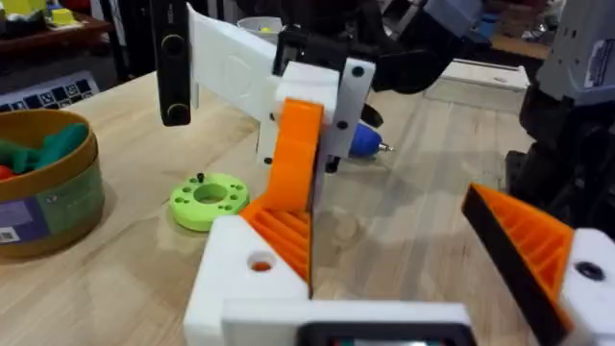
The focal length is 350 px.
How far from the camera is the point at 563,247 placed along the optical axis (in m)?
0.153

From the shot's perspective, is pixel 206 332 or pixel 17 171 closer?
pixel 206 332

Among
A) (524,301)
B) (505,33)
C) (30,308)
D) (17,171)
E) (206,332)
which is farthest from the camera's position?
(505,33)

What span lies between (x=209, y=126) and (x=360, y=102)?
396 mm

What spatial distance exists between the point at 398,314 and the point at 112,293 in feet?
0.987

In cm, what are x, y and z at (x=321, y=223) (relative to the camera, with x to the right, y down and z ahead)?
(1.9, 5.5, 40.7)

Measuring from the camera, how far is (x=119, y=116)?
58.0cm

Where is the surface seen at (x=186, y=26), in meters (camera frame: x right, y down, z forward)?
(-0.095, -0.121, 0.283)

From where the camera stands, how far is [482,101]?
0.700 metres

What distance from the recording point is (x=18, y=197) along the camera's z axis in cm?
29.3

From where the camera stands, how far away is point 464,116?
2.175 ft

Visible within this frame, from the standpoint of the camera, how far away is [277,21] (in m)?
0.899

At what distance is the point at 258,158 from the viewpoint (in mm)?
260

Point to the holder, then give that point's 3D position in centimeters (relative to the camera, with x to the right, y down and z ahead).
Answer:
[186, 208], at (-12.9, 3.4, 38.2)

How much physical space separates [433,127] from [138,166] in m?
0.483

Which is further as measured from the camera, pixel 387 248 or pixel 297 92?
pixel 387 248

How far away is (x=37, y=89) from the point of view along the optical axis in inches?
54.70

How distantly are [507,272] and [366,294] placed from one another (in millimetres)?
187
